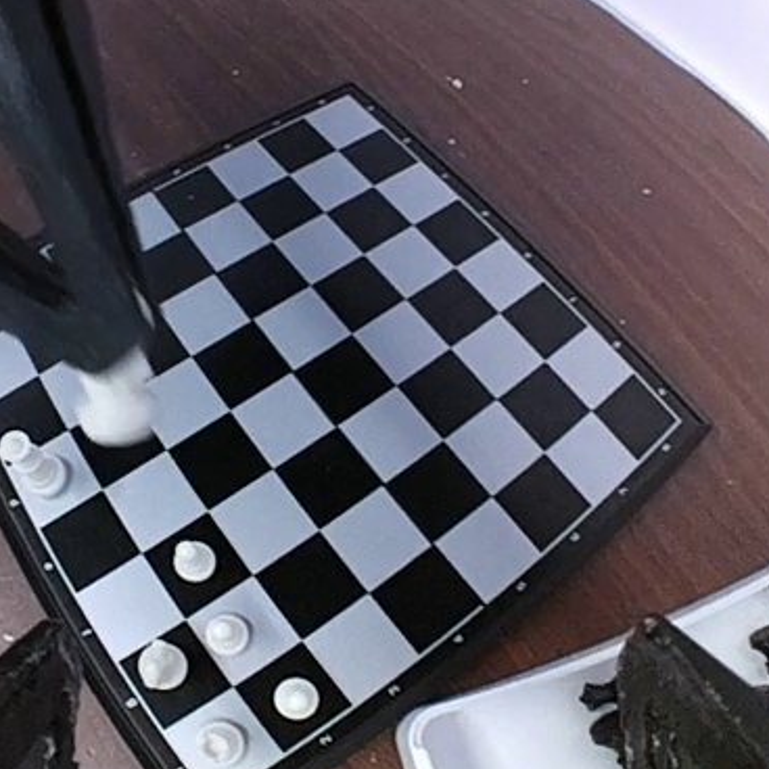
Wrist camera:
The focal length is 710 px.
> Tell me the end-effector-frame translation to the white divided tray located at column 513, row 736. Report lengths in cm.
right 6.5 centimeters; down 16.8 centimeters; forward 8.2 centimeters
> Give the straight-line distance between the white pawn located at column 40, row 469 and the tool tip. Report lengths in cm.
about 21.6 centimeters
> The board located at column 406, row 427: how far in front of the fingers, along the direction the hand points? Report lengths in cm.
about 18.3 centimeters
> Measure the sideways offset of the board located at column 406, row 427 from the jaws. Report lengths in cm.
right 2.5 centimeters
